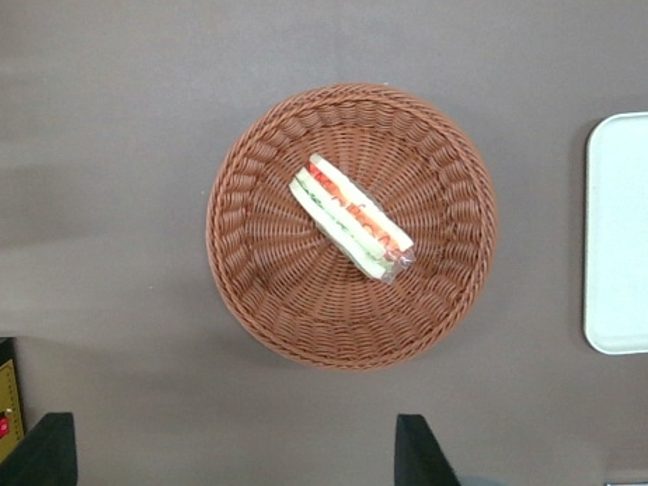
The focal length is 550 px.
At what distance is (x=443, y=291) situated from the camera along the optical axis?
58.8cm

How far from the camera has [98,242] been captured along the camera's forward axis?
595 millimetres

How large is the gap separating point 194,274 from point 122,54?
0.250 meters

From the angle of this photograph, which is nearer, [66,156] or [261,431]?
[66,156]

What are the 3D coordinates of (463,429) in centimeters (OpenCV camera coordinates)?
(16.2, 21.8, 65.0)

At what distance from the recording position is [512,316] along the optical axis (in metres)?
0.631

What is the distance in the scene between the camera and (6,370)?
0.585m

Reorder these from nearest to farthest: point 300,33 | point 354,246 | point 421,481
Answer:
point 421,481
point 354,246
point 300,33

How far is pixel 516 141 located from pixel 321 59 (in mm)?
226

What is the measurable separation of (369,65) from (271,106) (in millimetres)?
112

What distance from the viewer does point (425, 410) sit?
25.35 inches

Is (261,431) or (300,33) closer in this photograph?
(300,33)

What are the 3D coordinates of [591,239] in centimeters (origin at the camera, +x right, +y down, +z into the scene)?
(29.0, -0.4, 61.7)

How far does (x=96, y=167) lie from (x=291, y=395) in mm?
340

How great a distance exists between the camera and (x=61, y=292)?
1.973 ft

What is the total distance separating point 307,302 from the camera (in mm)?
607

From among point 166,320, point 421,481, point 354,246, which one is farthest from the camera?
point 166,320

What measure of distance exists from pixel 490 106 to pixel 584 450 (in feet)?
1.362

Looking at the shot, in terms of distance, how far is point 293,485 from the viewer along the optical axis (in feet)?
2.138

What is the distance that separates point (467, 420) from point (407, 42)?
1.411 feet

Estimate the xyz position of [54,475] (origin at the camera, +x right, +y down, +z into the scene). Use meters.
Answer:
(-0.067, 0.058, 0.128)

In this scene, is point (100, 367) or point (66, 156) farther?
point (100, 367)

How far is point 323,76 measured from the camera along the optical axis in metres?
0.579
